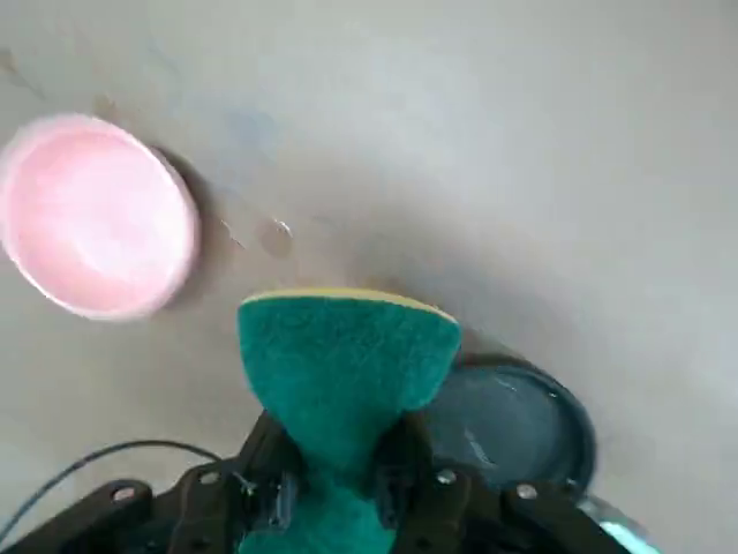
- the pink bowl located at <96, 218> range from camera (centimetres): 34.0
- depth at the sponge located at <343, 369> (centimetres): 12.1
- the pan located at <510, 424> range from camera (centimetres): 36.5
- pixel <258, 326> depth (from camera) (centimetres): 12.1
- pixel <188, 366> z distance from camera (centimetres): 38.2
- 3D dist the pan located at <510, 424> to pixel <715, 199> (centimetres): 22.4
- distance from camera to pixel <557, 425> (centimetres): 36.1
- more remote of pixel <715, 199> and pixel <264, 360>: pixel <715, 199>
